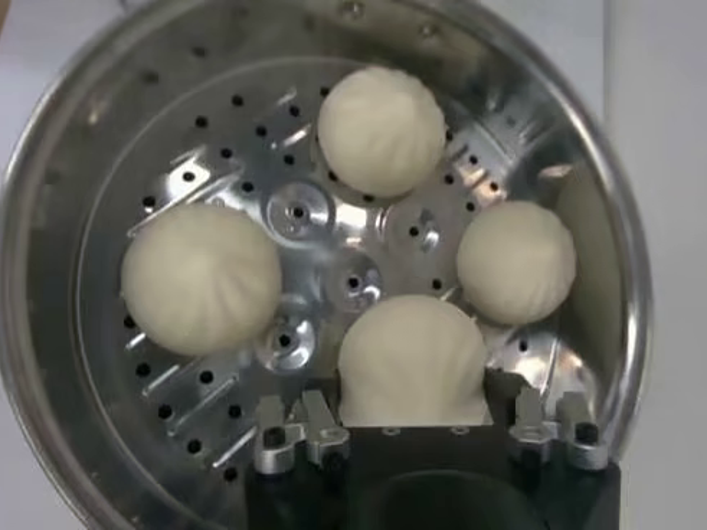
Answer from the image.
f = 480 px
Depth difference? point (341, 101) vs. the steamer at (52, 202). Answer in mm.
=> 61 millimetres
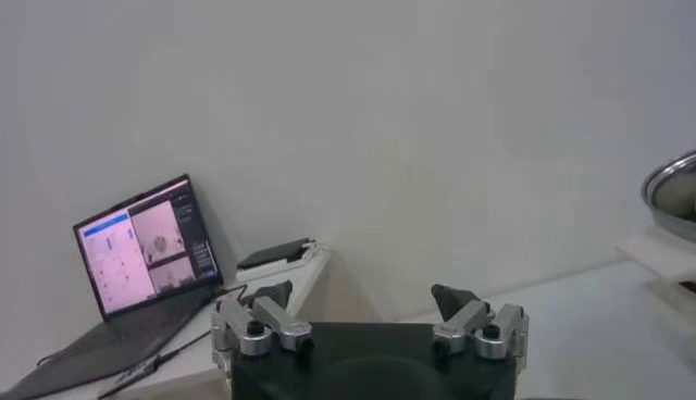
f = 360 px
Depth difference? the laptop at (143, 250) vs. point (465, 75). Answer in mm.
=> 214 millimetres
